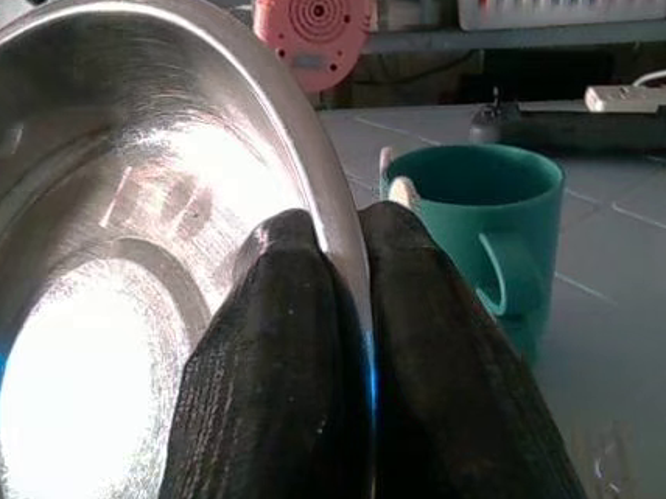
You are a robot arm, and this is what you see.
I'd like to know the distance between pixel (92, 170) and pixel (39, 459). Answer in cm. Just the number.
7.3
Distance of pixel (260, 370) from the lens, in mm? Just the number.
62
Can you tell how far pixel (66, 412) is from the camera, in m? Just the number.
0.151
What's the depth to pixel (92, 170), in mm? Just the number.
161
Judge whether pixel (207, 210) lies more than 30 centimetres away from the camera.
No.
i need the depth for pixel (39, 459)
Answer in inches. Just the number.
6.0
